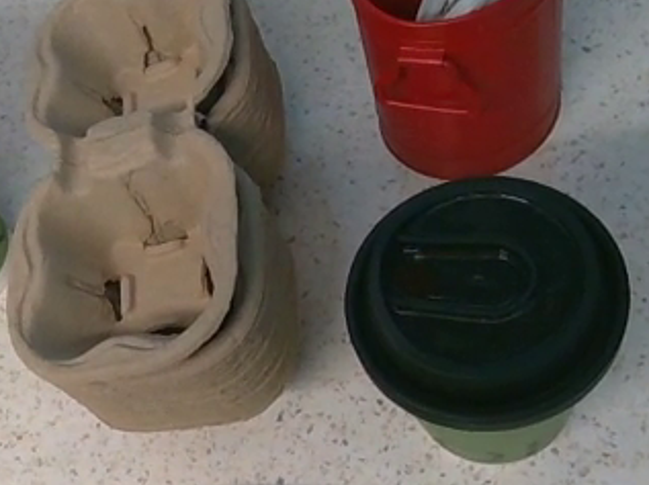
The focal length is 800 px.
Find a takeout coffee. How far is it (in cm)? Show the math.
Position in the image: (488, 307)
Edges: (399, 406), (578, 203)
Size in the image = sqrt((578 - 399)**2 + (406 - 203)**2) = 271 px
Physical size ~ 8.7 cm
Distance from the camera = focal length * physical size / size in the image = 800 * 8.7 / 271 = 25.7 cm
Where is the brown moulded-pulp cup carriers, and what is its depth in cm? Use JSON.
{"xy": [150, 236], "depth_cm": 36.3}
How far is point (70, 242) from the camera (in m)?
0.353
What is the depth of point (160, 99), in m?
0.402
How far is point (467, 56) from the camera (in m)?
0.323
